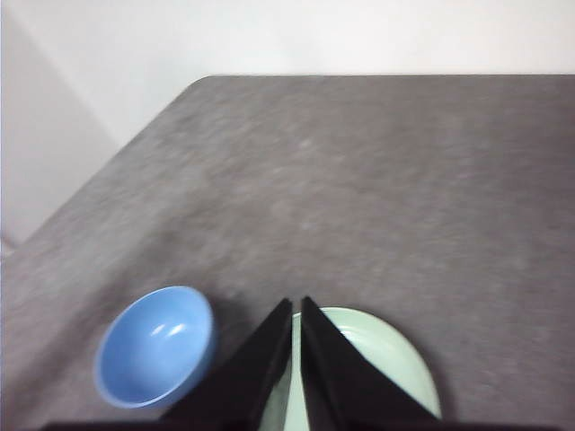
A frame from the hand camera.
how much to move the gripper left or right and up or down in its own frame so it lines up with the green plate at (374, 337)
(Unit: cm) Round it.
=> right by 8 cm and down by 19 cm
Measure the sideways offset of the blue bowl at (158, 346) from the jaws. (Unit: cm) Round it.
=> left by 16 cm
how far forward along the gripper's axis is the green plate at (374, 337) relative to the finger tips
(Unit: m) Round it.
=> 0.23 m
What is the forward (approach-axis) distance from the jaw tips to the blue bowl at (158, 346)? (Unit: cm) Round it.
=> 29 cm
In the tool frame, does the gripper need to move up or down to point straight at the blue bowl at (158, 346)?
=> down
